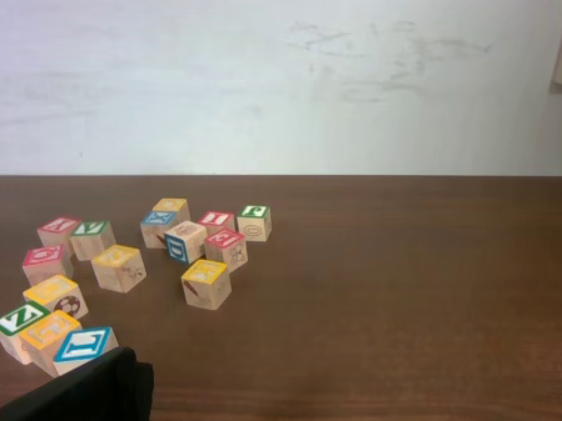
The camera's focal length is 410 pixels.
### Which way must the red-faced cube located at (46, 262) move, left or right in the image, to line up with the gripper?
Right.

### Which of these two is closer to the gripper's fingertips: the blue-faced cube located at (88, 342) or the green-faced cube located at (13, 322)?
The blue-faced cube.

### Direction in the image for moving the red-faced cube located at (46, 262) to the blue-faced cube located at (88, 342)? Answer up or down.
Down.

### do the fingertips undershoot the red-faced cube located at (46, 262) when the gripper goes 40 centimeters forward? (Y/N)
N.

